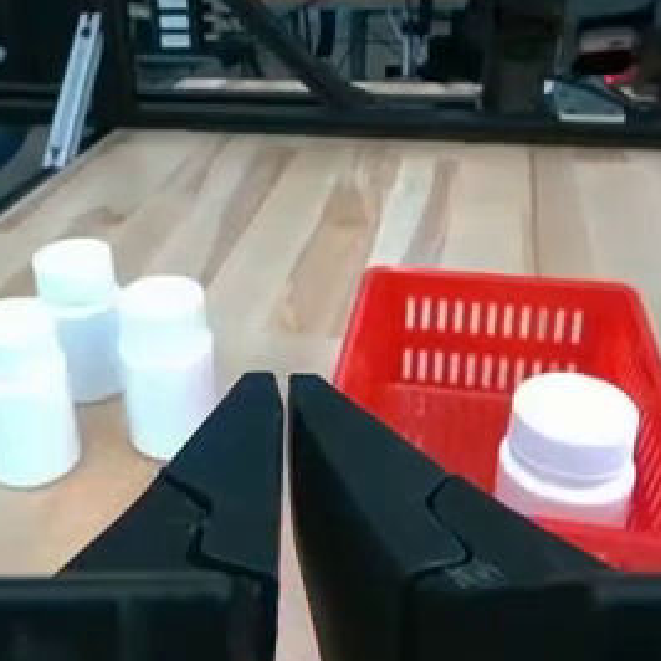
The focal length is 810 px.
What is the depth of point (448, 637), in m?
0.055
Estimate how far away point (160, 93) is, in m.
0.804
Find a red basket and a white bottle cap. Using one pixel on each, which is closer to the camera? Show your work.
Red basket: pixel (455, 334), depth ~ 36.4 cm
White bottle cap: pixel (577, 416), depth ~ 25.6 cm
Compare the depths: 25.6 < 36.4
Closer to the camera: white bottle cap
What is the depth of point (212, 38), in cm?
185.6
